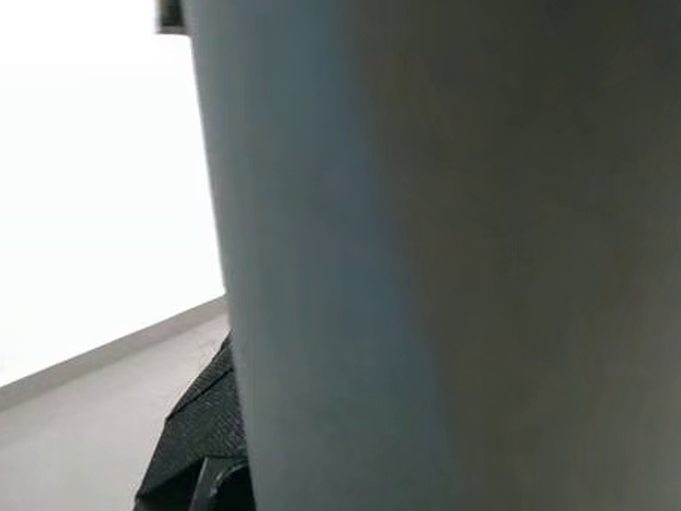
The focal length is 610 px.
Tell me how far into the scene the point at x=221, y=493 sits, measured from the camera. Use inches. Around 2.7 in.
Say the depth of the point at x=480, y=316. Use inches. Around 1.8 in.
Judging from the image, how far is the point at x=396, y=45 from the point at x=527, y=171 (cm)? Around 1.3 cm.
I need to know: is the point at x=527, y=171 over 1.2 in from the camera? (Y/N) Y.
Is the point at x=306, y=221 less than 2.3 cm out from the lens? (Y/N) N.
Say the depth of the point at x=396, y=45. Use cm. Around 4.2 cm.
